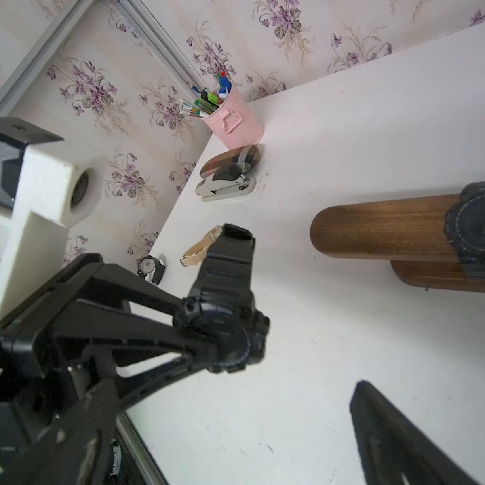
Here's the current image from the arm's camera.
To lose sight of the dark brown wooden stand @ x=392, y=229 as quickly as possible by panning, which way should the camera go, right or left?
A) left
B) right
A) left
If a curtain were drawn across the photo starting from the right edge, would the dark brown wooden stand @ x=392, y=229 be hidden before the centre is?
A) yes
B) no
A) yes
